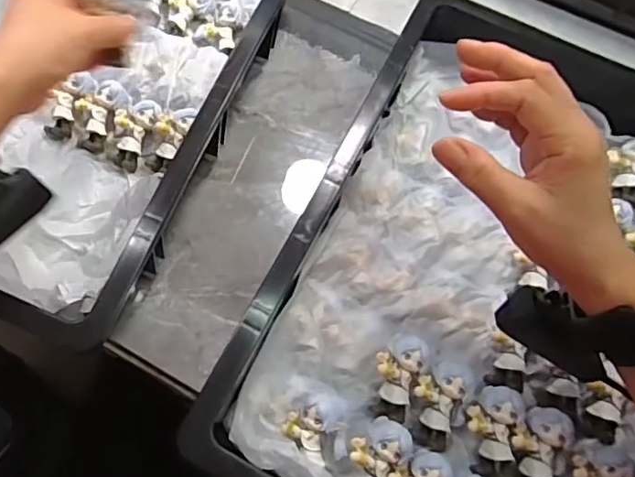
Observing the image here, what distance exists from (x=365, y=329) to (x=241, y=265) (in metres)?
0.116

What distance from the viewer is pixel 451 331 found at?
0.439 meters

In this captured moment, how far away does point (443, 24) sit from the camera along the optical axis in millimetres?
484

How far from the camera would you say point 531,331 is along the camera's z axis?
371mm

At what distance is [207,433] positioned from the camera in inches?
12.54

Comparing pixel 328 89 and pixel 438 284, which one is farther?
pixel 328 89

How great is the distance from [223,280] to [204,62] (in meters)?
0.186

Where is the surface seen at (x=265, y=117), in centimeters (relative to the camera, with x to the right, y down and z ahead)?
(-5.3, -11.4, 51.1)

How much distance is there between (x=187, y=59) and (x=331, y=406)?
0.993 feet

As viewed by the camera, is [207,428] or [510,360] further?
[510,360]

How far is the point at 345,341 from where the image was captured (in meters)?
0.416

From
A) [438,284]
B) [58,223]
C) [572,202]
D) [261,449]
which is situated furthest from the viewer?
[438,284]

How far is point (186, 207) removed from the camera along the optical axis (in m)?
0.459

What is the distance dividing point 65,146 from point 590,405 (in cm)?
44.2

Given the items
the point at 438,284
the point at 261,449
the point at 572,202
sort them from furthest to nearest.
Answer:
the point at 438,284 → the point at 261,449 → the point at 572,202

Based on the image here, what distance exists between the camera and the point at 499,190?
311 mm

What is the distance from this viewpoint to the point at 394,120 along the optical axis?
1.662 ft

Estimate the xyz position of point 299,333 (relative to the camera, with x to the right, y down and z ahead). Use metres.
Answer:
(-0.017, 0.072, 0.411)

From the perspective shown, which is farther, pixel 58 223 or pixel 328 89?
pixel 328 89

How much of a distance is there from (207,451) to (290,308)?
5.14 inches

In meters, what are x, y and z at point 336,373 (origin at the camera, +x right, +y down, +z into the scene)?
(0.010, 0.100, 0.411)

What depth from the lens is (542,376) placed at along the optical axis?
0.425m

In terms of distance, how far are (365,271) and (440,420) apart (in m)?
0.121
